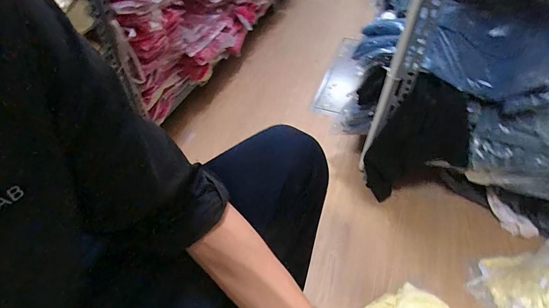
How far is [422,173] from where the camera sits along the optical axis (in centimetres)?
83.8

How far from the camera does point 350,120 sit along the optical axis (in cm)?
87.6

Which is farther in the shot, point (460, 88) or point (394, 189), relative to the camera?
point (394, 189)

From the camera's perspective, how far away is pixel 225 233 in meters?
0.308

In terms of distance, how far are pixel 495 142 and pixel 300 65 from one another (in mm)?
839

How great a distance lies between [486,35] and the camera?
0.762 metres

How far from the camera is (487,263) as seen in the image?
0.773 metres

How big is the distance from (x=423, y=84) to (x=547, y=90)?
0.211 metres

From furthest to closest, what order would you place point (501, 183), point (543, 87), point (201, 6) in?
1. point (201, 6)
2. point (501, 183)
3. point (543, 87)

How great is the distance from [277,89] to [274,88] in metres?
0.026

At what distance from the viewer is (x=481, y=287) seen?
73.4 centimetres

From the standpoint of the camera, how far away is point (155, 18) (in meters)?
0.858

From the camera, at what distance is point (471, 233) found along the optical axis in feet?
2.791

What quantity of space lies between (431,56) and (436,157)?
0.811 feet

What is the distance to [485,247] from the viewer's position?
0.826 meters

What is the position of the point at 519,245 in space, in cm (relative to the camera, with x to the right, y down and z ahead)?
(61.9, 23.1, 81.0)

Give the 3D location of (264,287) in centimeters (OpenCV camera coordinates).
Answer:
(-0.9, 12.2, 29.2)

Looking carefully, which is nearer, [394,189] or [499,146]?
[499,146]

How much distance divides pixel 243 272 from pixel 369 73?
0.634 meters

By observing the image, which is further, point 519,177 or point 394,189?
point 394,189

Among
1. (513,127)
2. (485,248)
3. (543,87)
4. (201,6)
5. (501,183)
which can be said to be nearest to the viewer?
(543,87)

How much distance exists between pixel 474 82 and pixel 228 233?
26.60 inches

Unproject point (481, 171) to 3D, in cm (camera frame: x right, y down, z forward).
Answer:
(48.1, 4.1, 74.5)
